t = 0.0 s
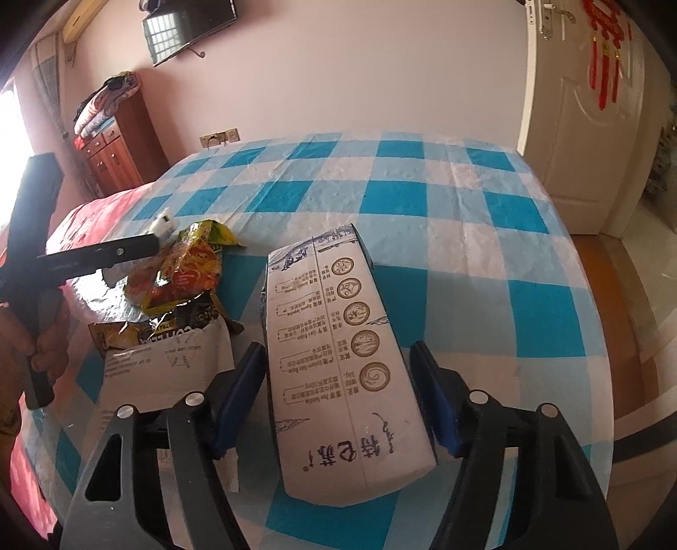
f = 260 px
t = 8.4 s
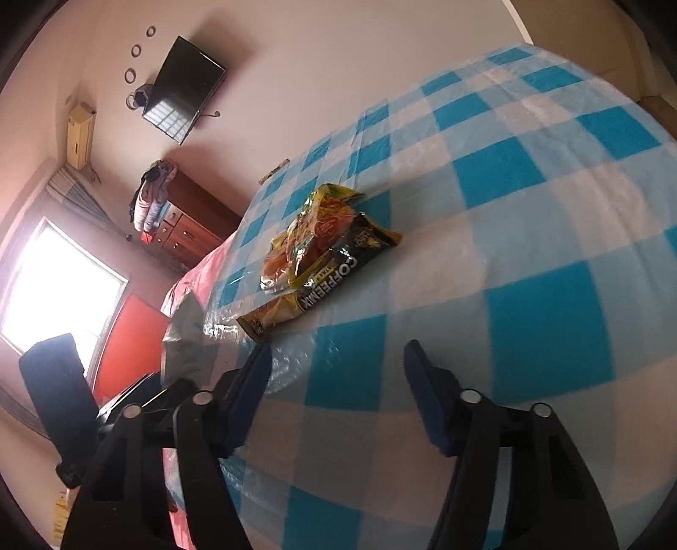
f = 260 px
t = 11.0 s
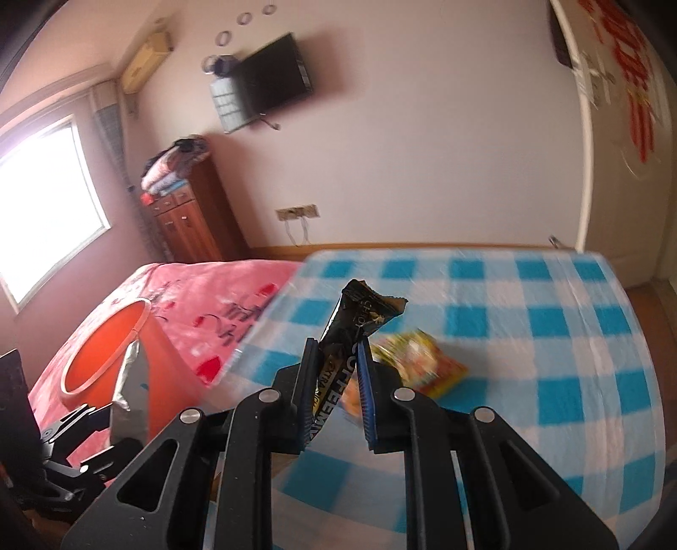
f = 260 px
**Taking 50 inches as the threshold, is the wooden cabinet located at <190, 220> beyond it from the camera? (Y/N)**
Y

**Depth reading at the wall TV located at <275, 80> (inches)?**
43.1 inches

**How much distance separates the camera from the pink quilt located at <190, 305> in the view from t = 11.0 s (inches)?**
28.9 inches

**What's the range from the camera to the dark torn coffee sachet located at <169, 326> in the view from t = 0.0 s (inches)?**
5.6 inches

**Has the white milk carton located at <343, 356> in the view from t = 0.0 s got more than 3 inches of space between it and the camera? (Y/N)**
Y

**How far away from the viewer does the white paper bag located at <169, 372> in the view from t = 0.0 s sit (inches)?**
4.4 inches

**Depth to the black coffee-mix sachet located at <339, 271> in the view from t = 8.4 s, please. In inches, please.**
6.9 inches

